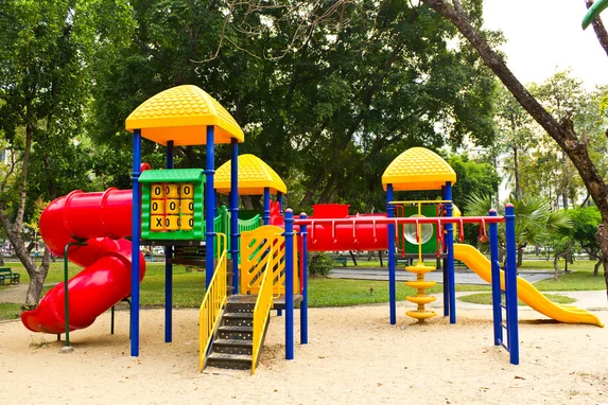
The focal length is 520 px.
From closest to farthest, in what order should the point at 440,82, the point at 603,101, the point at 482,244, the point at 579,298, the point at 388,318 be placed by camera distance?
1. the point at 603,101
2. the point at 388,318
3. the point at 579,298
4. the point at 440,82
5. the point at 482,244

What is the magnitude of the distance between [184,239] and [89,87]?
7905 mm

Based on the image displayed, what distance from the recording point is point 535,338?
29.8 ft

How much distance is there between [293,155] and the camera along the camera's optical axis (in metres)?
21.3

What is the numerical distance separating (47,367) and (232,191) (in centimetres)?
415

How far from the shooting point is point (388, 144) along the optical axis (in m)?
23.0

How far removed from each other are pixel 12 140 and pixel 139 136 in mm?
7963

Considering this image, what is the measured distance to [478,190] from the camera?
3444cm

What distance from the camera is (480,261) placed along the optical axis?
434 inches

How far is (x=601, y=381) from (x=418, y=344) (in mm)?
3309

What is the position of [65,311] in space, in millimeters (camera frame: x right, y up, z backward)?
(-4036, -1839, -8803)

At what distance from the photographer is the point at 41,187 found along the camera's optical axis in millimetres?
15104

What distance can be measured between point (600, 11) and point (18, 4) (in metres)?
12.5

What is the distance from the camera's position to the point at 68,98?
1347 cm

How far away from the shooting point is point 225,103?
20141 millimetres

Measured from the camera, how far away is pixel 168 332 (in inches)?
380

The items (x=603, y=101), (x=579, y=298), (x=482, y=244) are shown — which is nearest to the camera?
(x=603, y=101)

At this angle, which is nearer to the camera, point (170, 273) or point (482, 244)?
point (170, 273)

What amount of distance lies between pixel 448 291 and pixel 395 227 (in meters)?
1.96

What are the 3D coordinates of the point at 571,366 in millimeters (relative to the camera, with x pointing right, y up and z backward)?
(3630, -2225, -7027)

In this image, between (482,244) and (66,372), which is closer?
(66,372)

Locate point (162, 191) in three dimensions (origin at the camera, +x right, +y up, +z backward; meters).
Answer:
(-2.27, 0.18, -8.39)
